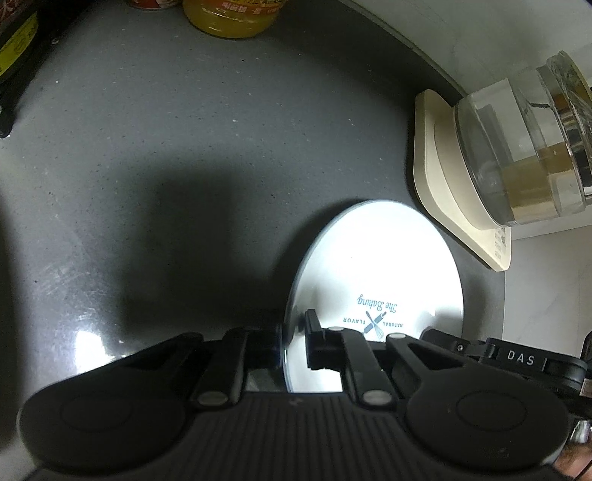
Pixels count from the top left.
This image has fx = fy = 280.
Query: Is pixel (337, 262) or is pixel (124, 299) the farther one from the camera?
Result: pixel (337, 262)
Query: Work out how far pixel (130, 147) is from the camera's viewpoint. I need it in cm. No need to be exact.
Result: ~14 centimetres
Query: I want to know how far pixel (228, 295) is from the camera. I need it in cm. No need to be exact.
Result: ~16 centimetres
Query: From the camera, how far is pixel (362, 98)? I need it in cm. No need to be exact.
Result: ~24 centimetres
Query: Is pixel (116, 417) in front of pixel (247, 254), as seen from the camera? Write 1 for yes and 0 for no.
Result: 1
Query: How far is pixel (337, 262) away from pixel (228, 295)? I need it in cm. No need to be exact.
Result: ~7 centimetres
